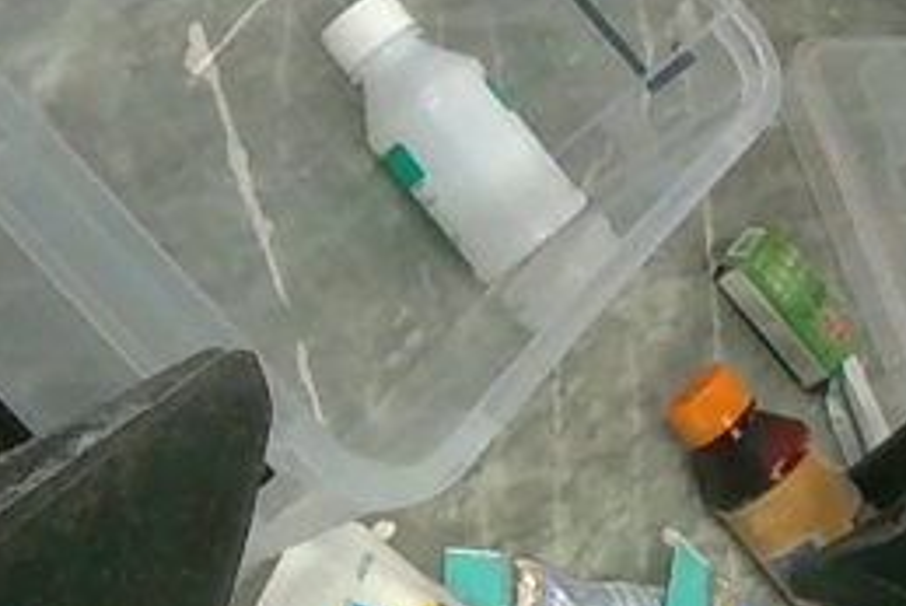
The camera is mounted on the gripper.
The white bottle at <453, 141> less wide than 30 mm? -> no
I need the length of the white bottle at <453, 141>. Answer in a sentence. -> The estimate for the length of the white bottle at <453, 141> is 100 mm.
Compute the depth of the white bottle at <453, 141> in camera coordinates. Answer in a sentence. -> Measured from the camera, the white bottle at <453, 141> is 446 mm away.
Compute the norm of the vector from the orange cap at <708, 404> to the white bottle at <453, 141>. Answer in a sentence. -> The actual distance between the orange cap at <708, 404> and the white bottle at <453, 141> is close to 134 mm.
